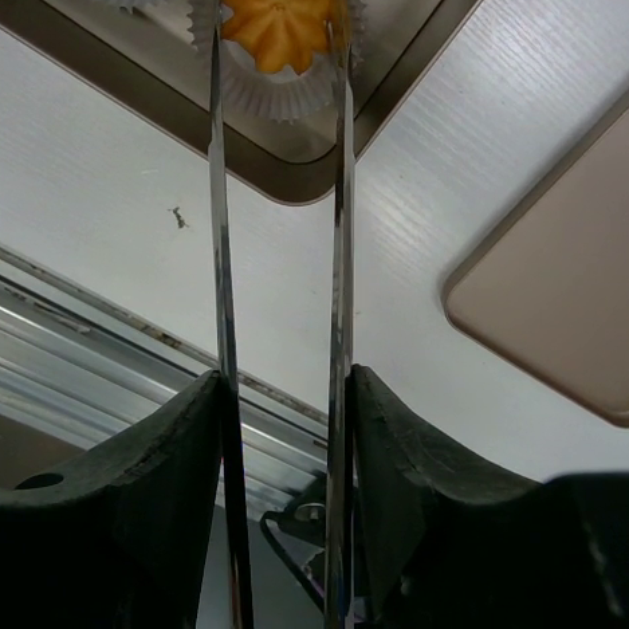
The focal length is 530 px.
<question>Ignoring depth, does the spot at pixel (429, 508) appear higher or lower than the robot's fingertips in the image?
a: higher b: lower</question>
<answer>b</answer>
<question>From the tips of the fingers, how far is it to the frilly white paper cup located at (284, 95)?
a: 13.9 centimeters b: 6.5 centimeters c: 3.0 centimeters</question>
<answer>a</answer>
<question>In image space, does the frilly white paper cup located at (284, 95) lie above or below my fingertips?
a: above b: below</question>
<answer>a</answer>
